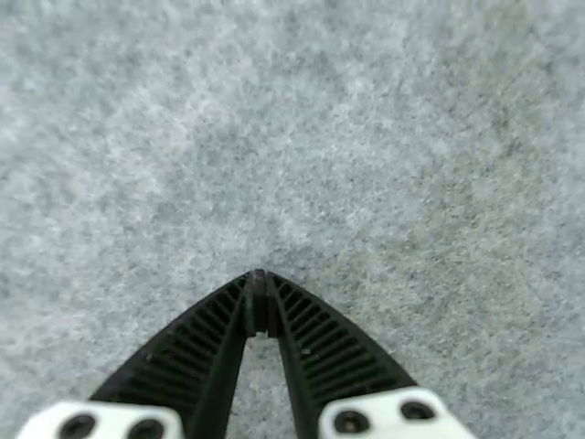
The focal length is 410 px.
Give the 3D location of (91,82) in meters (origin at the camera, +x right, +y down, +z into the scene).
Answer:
(-0.047, -0.033, 0.104)

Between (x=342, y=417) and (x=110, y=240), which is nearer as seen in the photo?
(x=342, y=417)

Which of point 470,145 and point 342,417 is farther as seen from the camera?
point 470,145

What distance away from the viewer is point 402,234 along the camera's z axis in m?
0.125

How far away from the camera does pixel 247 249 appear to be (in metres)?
0.120

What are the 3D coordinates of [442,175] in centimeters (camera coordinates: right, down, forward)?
(4.7, -1.1, 12.2)

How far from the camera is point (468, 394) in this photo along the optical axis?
0.468ft

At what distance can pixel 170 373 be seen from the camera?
0.274ft

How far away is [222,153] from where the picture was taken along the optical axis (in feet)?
0.365

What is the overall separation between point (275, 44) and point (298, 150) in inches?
1.09

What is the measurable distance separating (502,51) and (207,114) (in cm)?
8.2

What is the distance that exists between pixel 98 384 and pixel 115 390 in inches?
2.17

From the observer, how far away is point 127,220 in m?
0.112

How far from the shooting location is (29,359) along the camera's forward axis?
119 millimetres

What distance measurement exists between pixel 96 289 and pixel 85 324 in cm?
1.1

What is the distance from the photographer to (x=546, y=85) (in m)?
0.117

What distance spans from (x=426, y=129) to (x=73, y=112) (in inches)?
3.70

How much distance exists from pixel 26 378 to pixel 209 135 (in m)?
0.088

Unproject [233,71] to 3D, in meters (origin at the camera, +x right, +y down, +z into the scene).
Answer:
(-0.012, -0.036, 0.106)

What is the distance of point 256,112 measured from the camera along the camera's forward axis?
110mm

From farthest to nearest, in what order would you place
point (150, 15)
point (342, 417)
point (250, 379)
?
point (250, 379) → point (150, 15) → point (342, 417)

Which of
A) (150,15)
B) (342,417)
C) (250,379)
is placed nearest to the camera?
(342,417)

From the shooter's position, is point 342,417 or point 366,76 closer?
point 342,417
